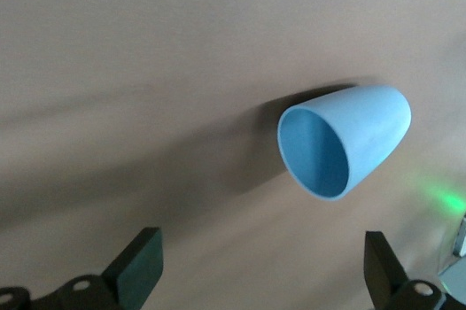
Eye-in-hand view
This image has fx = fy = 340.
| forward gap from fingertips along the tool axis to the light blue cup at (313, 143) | 138 millimeters |
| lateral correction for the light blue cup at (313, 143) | right |
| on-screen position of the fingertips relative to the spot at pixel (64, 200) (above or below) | below |
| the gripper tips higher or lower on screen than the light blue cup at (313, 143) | lower |
